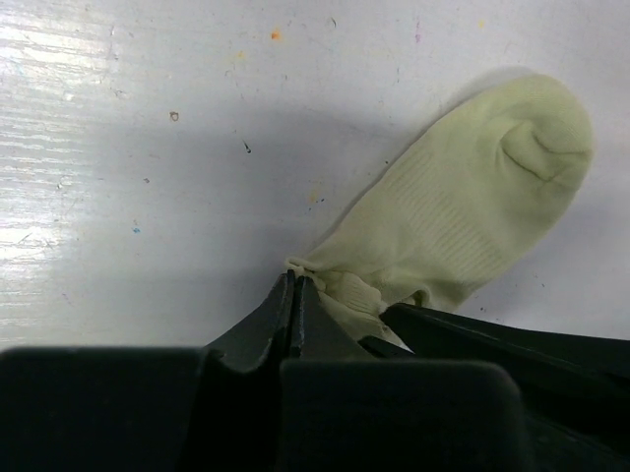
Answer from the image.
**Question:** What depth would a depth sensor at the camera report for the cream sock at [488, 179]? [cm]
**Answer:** 17.4

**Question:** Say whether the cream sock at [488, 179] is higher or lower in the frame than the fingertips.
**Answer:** higher

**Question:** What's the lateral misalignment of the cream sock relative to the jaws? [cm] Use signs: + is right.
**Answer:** +8.5

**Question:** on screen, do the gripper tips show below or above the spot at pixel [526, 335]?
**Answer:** above

